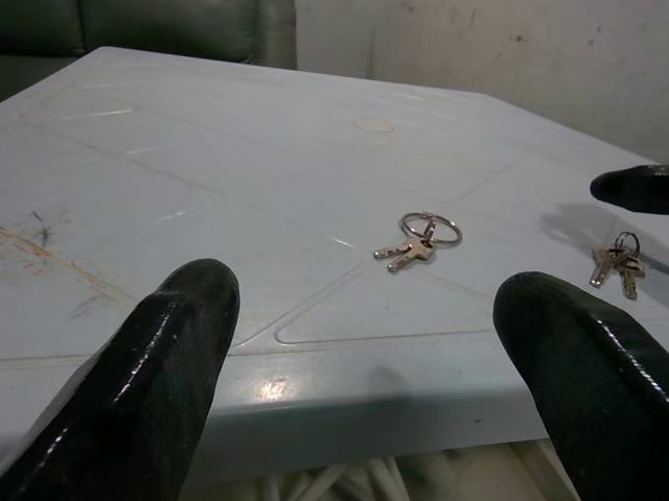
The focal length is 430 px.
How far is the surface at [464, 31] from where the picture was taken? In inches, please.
about 43.6 inches
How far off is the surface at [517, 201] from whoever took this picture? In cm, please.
about 35.7 centimeters
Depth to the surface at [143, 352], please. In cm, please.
about 6.2 centimeters
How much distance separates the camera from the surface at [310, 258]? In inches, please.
about 9.4 inches
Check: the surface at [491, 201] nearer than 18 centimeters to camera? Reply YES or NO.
NO
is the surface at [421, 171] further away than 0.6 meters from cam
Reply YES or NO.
NO
